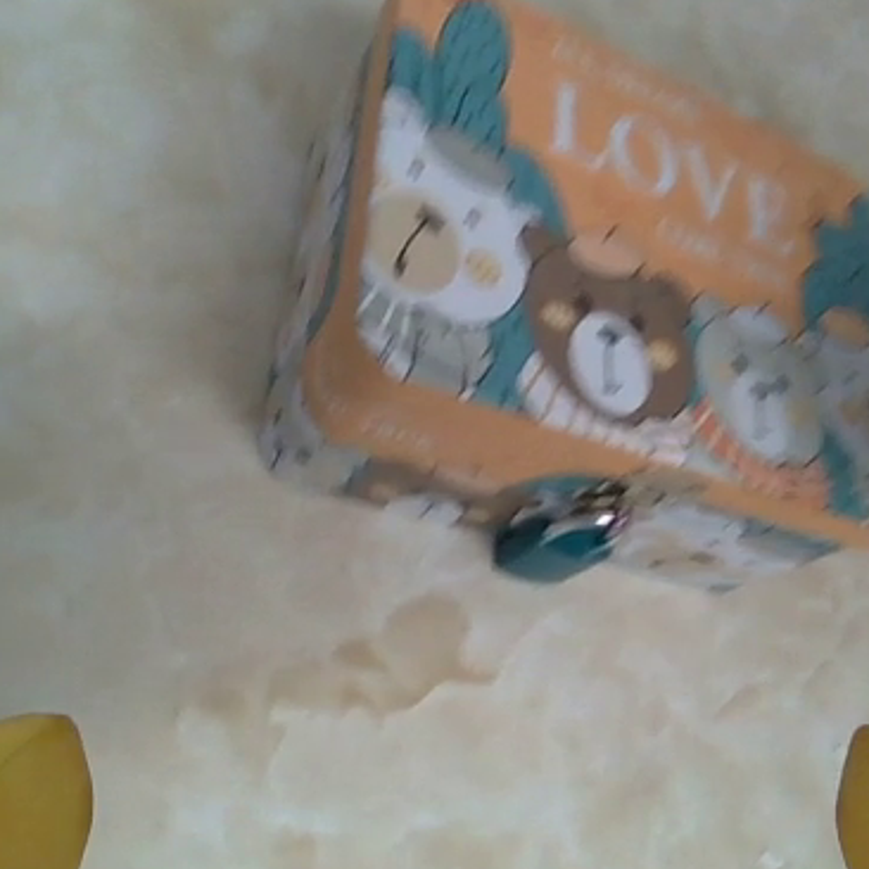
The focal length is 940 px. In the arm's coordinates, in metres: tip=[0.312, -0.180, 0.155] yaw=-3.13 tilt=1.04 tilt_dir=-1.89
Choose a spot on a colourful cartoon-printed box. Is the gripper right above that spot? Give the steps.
Colourful cartoon-printed box: pixel (575, 276)
Going straight down, the gripper lands at: (144, 852)
Gap right in the picture ≈ 0.063 m
Gap up in the picture ≈ 0.126 m
Picture right, in the arm's axes = (cos(yaw), sin(yaw)) = (cos(-3.13), sin(-3.13)) = (-1.000, -0.012)
Picture up, in the arm's axes = (-sin(yaw), cos(yaw)) = (0.012, -1.000)
Move = gap right × picture right + gap up × picture up = 0.063 × (-1.000, -0.012) + 0.126 × (0.012, -1.000) = (-0.061, -0.127) m
New position = tip + move = (0.312, -0.180) + (-0.061, -0.127) = (0.251, -0.307) m
Distance to move = √((-0.061)² + (-0.127)²) = 0.141 m
Lined up (within 0.02 m)? 0.141 ≥ 0.02, so no
